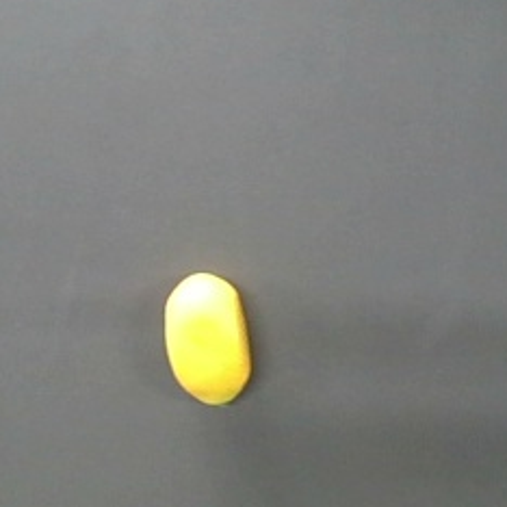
the yellow lemon-like fruit at 204,319 length estimate: 85 millimetres
required jaw opening for the yellow lemon-like fruit at 204,319: 51 millimetres
